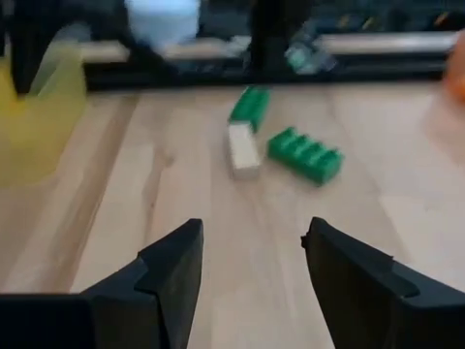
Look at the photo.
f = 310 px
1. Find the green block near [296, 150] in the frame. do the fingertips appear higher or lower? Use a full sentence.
The fingertips are lower in the frame.
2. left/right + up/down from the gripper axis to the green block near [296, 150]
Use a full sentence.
The sideways and vertical offset from the gripper's axis to the green block near [296, 150] is 52 mm to the right and 23 mm down.
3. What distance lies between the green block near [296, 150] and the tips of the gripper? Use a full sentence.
The Euclidean distance from the gripper fingertips to the green block near [296, 150] is 187 mm.
